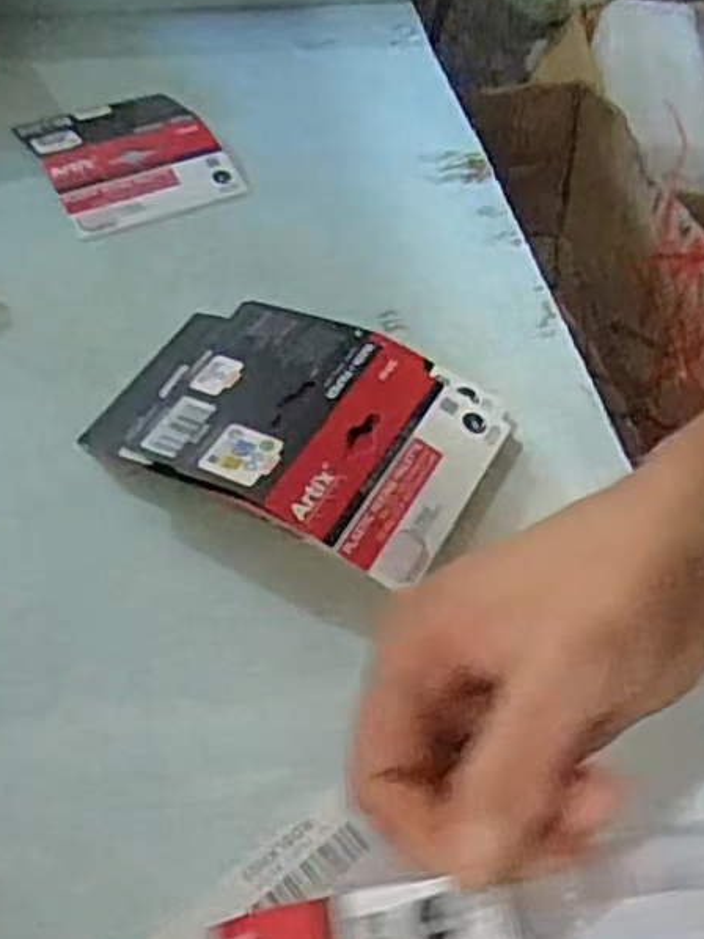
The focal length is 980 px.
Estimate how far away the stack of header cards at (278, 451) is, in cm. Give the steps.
Edges: (154, 355), (474, 498)
True span ≈ 15.0 cm
Apparent span = √((474 - 154)² + (498 - 355)²) = 350 px
Distance = focal length × true span / apparent span = 980 × 15.0 / 350 = 42.0 cm
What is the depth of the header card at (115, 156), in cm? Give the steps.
Edges: (13, 130), (246, 189)
True span ≈ 14.3 cm
Apparent span = √((246 - 13)² + (189 - 130)²) = 240 px
Distance = focal length × true span / apparent span = 980 × 14.3 / 240 = 58.4 cm
